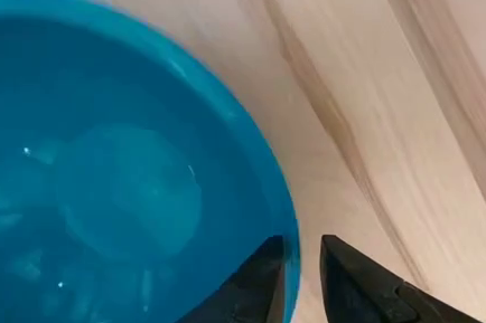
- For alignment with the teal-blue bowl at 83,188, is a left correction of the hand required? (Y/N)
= Y.
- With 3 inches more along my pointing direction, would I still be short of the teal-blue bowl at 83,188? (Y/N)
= N.
